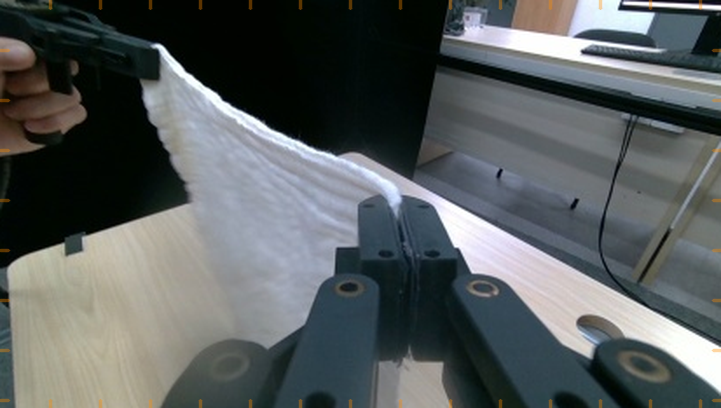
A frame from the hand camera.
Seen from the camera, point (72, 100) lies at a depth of 0.31 m.
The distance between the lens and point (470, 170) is 2.20 m.
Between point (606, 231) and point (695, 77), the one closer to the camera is point (695, 77).
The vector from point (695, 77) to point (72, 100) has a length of 1.52 m.
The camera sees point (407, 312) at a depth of 0.08 m.
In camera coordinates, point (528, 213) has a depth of 1.82 m.
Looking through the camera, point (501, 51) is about 1.51 m away.
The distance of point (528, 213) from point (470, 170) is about 0.48 m.
